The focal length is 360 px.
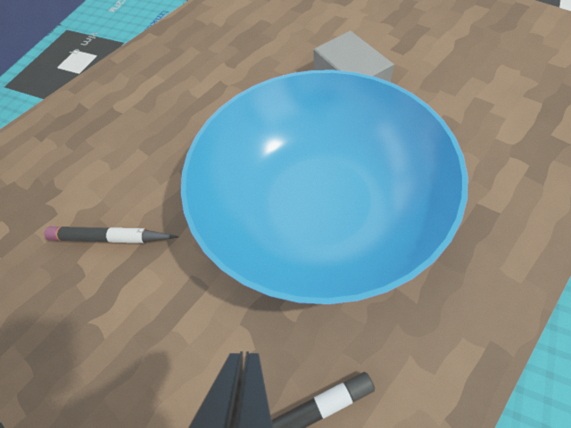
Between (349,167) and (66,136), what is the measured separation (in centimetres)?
24.6

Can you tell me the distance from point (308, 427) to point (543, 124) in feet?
0.90

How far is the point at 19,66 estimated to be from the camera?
1.223ft

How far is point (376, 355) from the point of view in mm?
204

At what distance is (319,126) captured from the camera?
10.79 inches

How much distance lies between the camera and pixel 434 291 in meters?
0.22

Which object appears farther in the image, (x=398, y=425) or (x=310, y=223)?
(x=310, y=223)

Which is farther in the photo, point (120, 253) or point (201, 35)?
point (201, 35)

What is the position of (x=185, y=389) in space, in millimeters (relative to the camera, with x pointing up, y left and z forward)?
(-100, 57, 204)

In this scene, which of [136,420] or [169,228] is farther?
[169,228]

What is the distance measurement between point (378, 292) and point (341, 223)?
0.07 meters

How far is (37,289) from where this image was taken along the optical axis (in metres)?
0.24

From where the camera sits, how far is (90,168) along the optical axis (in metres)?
0.29

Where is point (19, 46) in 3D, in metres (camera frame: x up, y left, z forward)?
(0.790, 1.258, 1.684)

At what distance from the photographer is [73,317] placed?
0.756 feet

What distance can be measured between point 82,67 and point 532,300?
43.3 cm

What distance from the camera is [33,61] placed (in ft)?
1.23
